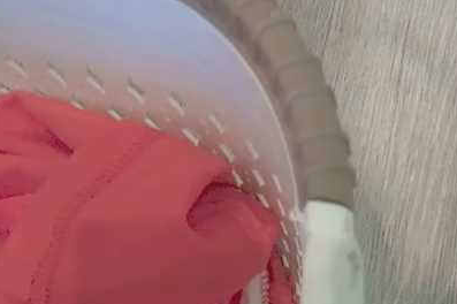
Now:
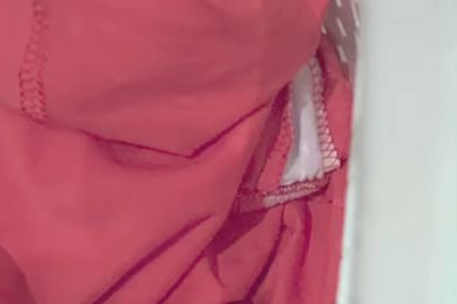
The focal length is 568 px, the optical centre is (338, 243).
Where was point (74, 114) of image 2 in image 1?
moved
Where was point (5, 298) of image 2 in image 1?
moved
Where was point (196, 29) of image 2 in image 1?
moved
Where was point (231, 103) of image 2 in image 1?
moved
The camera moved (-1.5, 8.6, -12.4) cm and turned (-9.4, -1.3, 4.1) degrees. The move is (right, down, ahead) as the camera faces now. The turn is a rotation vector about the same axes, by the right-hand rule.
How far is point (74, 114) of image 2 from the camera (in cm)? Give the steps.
Same point in image 1: it moved, so can't triangulate
Depth by eye: about 11.6 cm
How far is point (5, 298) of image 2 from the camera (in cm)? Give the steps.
Same point in image 1: it moved, so can't triangulate
Depth by eye: about 14.2 cm
